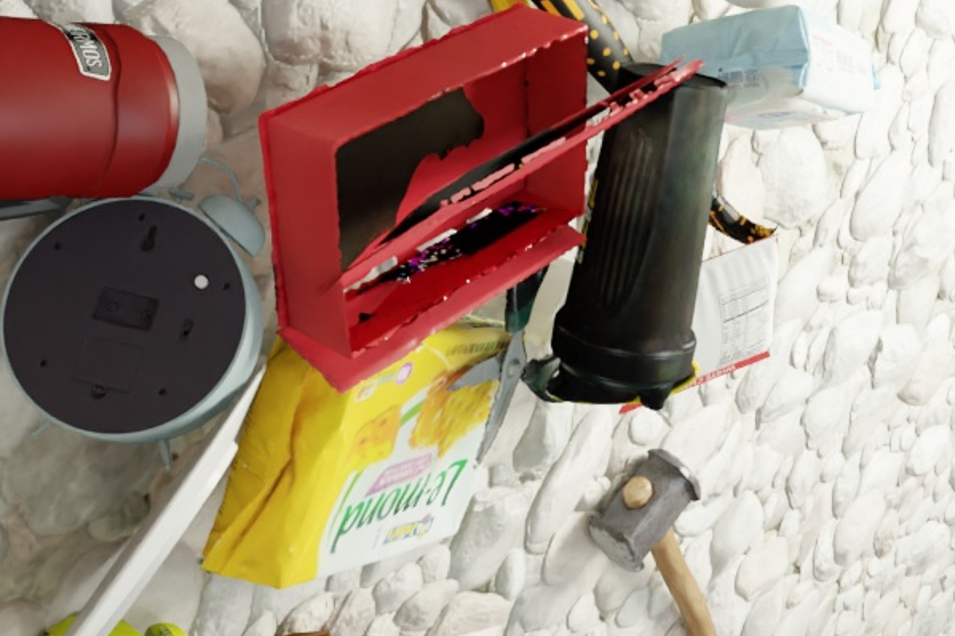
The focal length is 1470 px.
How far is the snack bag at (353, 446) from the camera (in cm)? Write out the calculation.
Opposite edges: (202, 566), (495, 327)
Actual span ≈ 23.6 cm
Span in the image = sqrt((495 - 202)^2 + (566 - 327)^2) = 378 px
Distance = focal length * actual span / span in the image = 1470 * 23.6 / 378 = 91.8 cm
